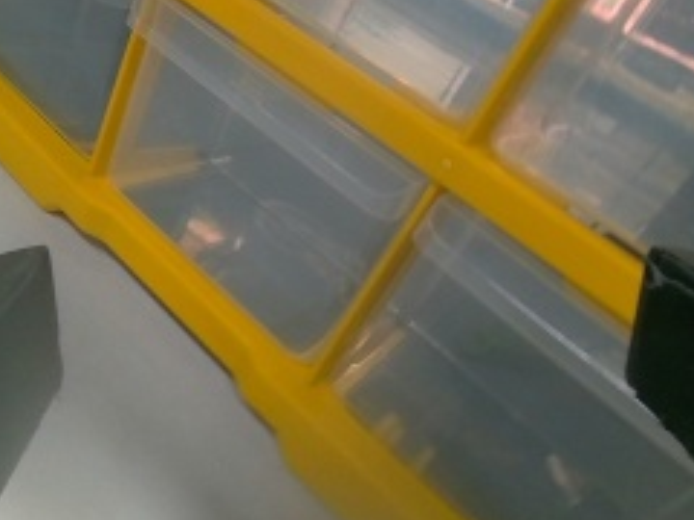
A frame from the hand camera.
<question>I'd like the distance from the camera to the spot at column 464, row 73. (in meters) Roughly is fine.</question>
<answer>0.17</answer>
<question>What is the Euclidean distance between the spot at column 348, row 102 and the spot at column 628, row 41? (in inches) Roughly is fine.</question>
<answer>3</answer>
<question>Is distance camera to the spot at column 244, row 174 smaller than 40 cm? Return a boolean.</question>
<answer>True</answer>
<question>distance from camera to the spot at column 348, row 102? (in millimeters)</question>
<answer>176</answer>
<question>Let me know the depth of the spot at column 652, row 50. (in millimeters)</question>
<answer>145</answer>
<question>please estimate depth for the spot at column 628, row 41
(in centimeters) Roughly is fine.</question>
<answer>15</answer>
